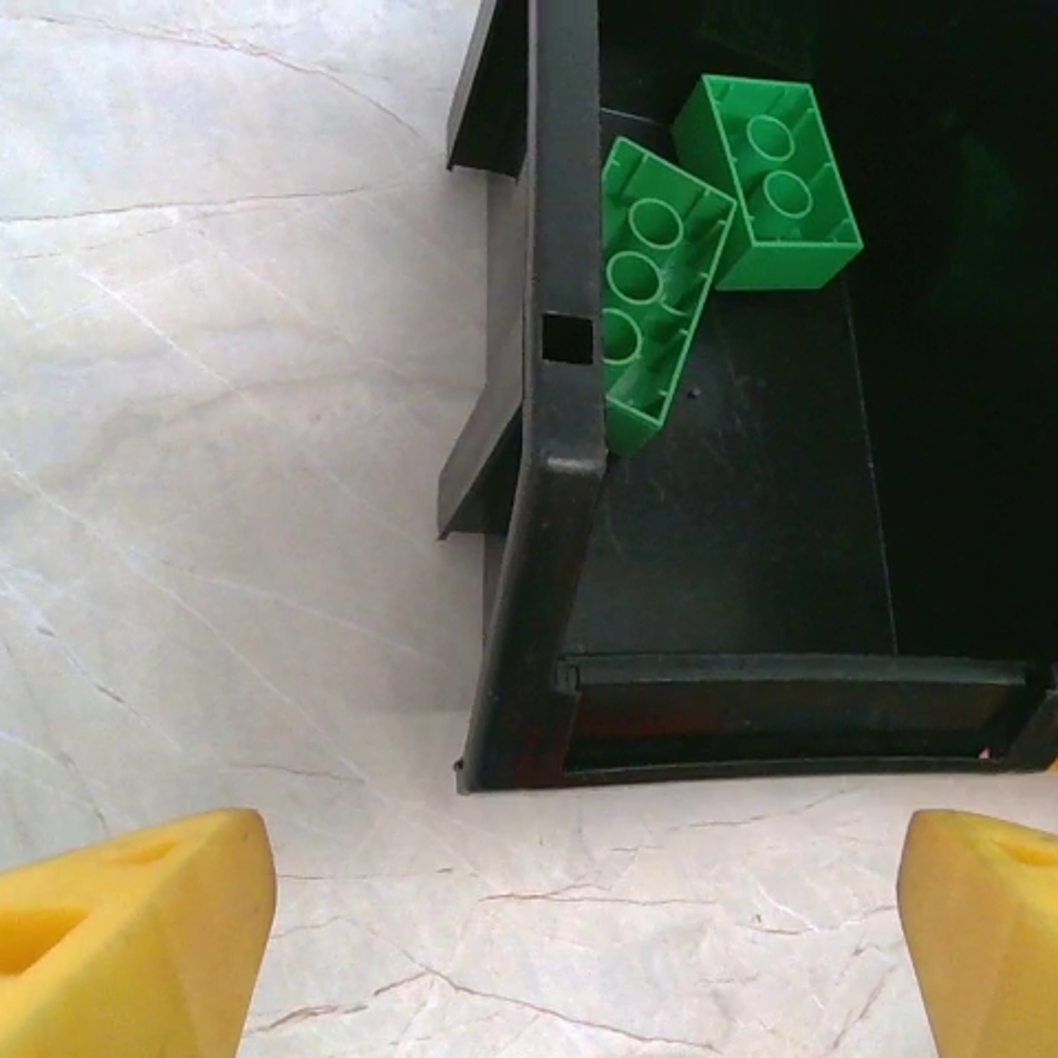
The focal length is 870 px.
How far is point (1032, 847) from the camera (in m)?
0.08
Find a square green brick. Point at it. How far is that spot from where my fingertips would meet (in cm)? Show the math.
Where the fingertips would meet: pixel (587, 859), depth: about 9.3 cm
Square green brick: pixel (752, 137), depth: about 21.2 cm
Ahead = object depth - fingertip depth = 21.2 - 9.3 = 11.9 cm
Right of the fingertips: about 4.2 cm
Down from the fingertips: about -13.2 cm
Total distance = sqrt(ahead^2 + right^2 + down^2) = sqrt(11.9^2 + 4.2^2 + (-13.2)^2) = 18.3 cm
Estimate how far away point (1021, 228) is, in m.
0.18
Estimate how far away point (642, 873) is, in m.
0.17
